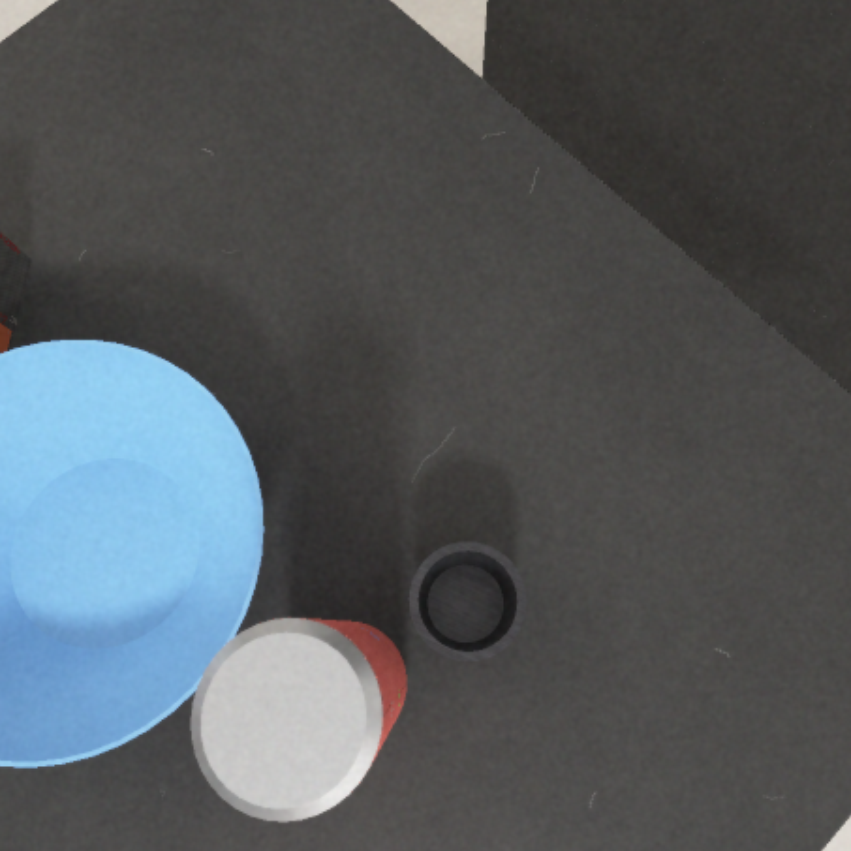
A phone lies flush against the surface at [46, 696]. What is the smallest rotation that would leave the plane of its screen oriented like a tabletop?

47°

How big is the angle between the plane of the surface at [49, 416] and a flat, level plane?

47°

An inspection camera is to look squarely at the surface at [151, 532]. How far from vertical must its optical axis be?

0°

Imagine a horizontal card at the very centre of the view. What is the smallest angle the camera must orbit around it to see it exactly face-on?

15°

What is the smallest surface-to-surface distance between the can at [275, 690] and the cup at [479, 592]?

1.3 cm

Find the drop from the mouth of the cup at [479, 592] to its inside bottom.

3.6 cm

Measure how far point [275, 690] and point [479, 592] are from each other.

14.8 cm

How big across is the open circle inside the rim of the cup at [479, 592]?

4.0 cm

